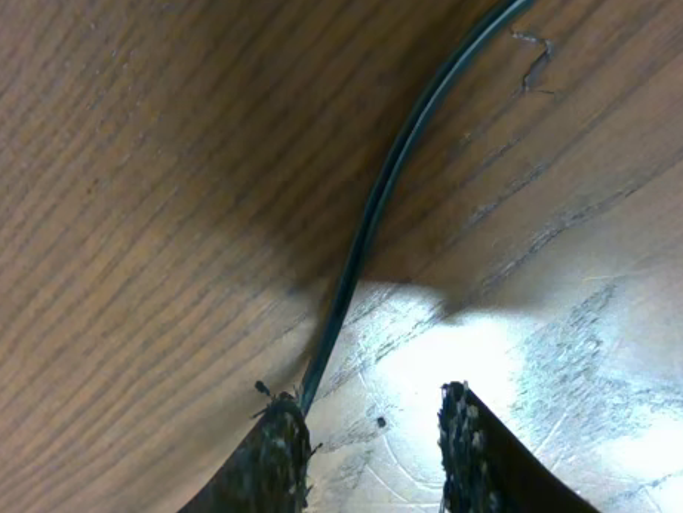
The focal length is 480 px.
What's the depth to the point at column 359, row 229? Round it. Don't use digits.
Eleven centimetres.
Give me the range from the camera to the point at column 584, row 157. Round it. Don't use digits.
Ten centimetres.
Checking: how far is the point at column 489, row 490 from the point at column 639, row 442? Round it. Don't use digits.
Eight centimetres.
